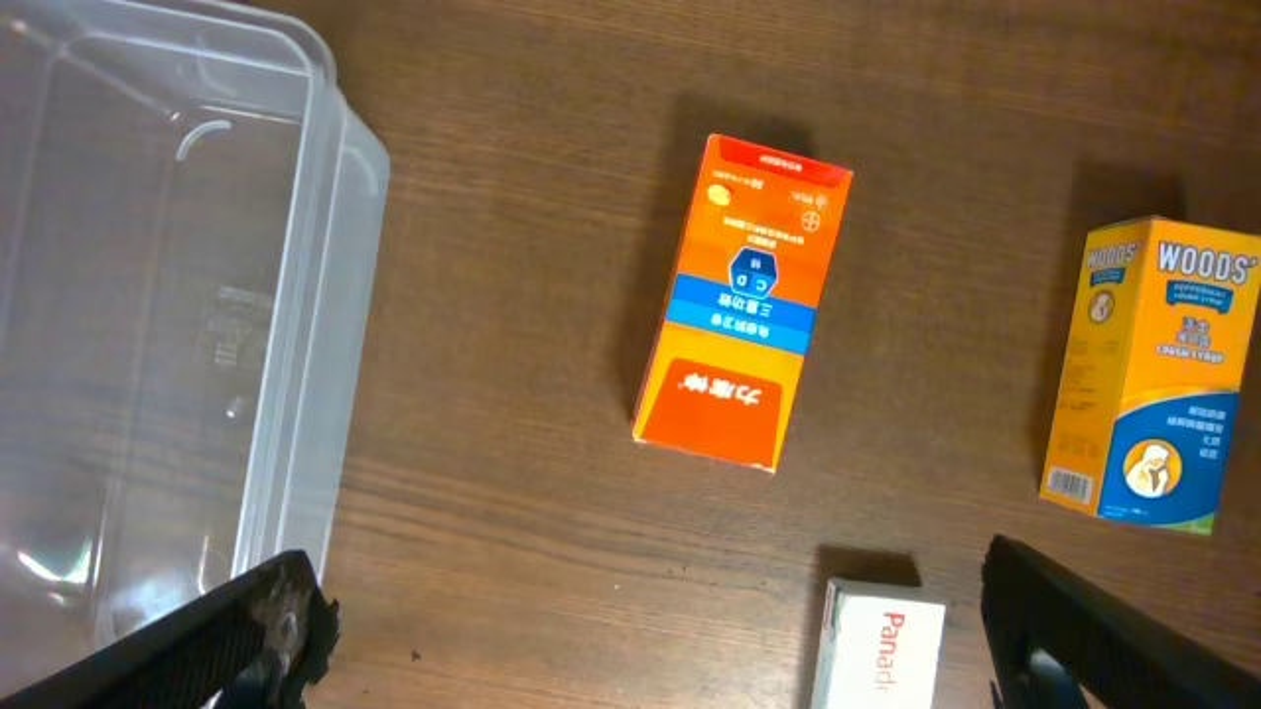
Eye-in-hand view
Which 3D move takes the container @ (194,166) to the box @ (769,197), stated as camera left/right, up/down and forward/back distances? No need to be exact.
Right by 287 mm; down by 25 mm; back by 33 mm

Is a finger opening of 40 mm too small for the box @ (769,197)?
Yes

